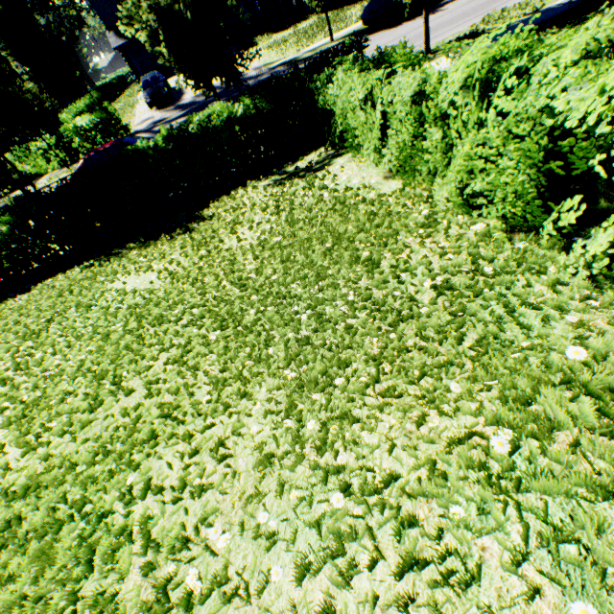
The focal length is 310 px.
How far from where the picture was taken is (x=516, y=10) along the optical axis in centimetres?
1109

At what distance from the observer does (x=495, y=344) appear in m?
2.31

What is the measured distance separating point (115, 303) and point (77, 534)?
4.05m

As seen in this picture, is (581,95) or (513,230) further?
(513,230)

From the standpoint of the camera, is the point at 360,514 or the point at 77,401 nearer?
the point at 360,514

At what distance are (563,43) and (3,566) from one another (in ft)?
20.7

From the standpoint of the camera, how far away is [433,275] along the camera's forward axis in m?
2.99

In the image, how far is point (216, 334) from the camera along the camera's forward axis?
3.64 metres

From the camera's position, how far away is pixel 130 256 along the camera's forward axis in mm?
7215

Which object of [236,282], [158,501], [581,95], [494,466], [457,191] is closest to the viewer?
[494,466]

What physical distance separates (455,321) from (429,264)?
3.17 feet

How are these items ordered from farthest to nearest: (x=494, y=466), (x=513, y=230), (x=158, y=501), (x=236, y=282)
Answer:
(x=236, y=282)
(x=513, y=230)
(x=158, y=501)
(x=494, y=466)

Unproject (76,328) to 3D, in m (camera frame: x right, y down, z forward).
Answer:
(-3.99, 0.37, 5.31)

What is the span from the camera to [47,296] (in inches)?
284

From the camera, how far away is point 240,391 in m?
2.88

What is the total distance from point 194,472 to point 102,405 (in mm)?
1870

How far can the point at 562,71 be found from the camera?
92.7 inches

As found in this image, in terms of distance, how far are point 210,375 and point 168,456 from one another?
78 cm

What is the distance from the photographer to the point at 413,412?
212 centimetres

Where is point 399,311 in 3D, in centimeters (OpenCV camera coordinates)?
(87, 4, 289)

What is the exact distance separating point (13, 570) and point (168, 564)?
1.11 m

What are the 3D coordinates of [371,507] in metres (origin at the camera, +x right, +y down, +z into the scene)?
(0.36, 1.11, 1.71)

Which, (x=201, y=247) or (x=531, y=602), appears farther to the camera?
(x=201, y=247)
